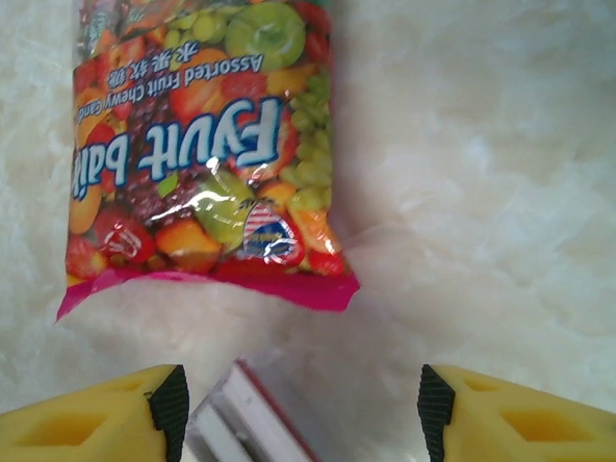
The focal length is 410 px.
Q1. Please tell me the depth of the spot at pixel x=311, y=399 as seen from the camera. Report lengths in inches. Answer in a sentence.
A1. The spot at pixel x=311, y=399 has a depth from the camera of 9.4 in.

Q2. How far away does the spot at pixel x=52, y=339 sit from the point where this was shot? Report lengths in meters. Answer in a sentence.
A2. The range from the camera to the spot at pixel x=52, y=339 is 0.331 m.

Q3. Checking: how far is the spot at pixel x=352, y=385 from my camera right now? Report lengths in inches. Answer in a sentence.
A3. From where the picture was taken, the spot at pixel x=352, y=385 is about 9.1 in away.

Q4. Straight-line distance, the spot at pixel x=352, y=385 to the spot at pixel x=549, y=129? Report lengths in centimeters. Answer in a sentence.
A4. The spot at pixel x=352, y=385 and the spot at pixel x=549, y=129 are 16.8 cm apart.

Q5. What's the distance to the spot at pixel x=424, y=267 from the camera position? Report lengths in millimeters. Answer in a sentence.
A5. The spot at pixel x=424, y=267 lies at roughly 218 mm from the camera.

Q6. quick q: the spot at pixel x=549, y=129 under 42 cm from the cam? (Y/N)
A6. Y

